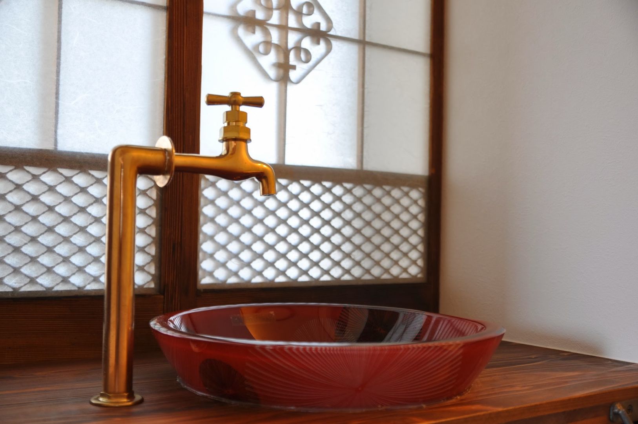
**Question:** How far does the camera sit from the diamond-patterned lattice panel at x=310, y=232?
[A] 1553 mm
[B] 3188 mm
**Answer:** A

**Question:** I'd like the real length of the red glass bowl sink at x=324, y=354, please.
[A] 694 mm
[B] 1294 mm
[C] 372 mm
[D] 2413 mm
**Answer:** C

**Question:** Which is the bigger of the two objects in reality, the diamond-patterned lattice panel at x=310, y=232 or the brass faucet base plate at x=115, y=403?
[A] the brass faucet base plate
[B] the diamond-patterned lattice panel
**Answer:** B

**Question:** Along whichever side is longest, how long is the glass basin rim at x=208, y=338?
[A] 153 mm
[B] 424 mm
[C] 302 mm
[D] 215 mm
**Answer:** B

